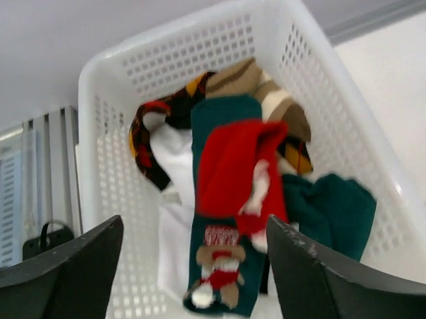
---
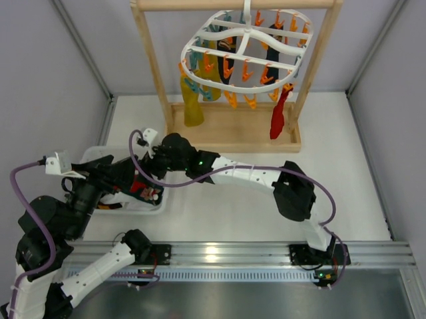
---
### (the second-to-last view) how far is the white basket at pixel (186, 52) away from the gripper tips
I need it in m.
0.276 m.

